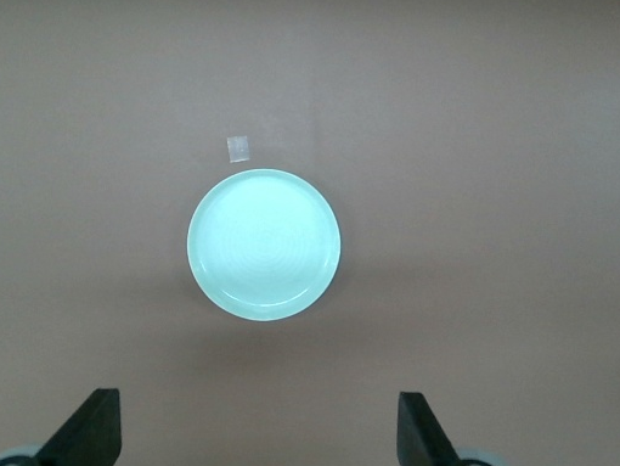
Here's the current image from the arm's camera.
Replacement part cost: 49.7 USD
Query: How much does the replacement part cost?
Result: 49.7 USD
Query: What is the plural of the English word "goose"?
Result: Geese
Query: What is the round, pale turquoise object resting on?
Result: It is resting on a plain brownish-grey surface.
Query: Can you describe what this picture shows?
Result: A round pale turquoise plate sits on a plain brownish-grey surface near a small pale patch, with two dark gripper fingers at the bottom edge.
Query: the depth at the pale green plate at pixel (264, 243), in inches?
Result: Depth: 22.9 inches.
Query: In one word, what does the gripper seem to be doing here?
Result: Reaching
